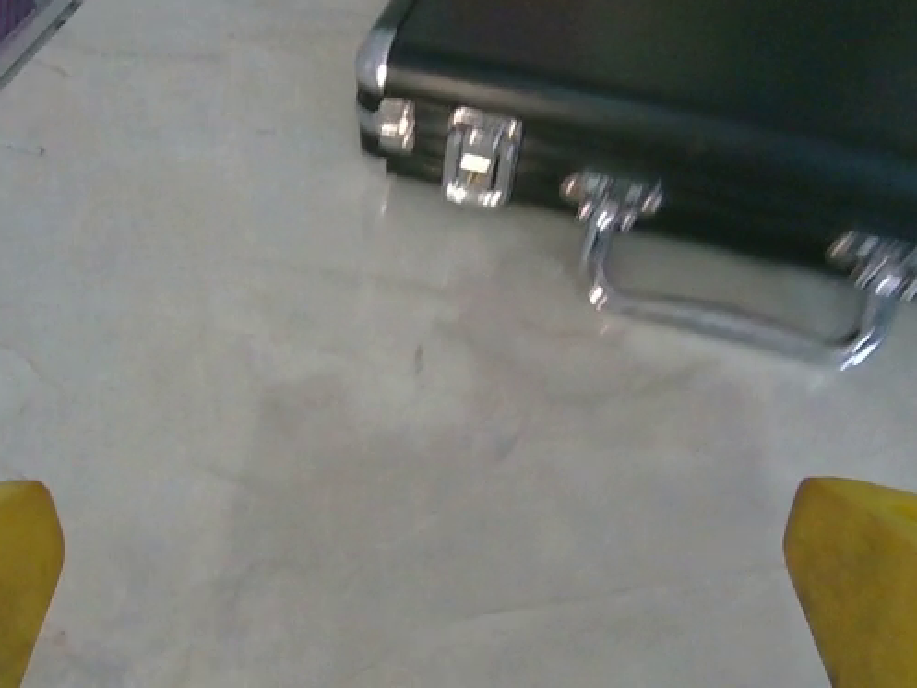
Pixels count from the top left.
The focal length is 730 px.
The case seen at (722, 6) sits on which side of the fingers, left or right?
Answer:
Right
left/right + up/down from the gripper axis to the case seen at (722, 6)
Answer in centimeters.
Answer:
11.9 cm right, then 3.4 cm up
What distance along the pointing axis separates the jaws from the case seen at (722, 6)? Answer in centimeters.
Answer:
About 22.4 cm
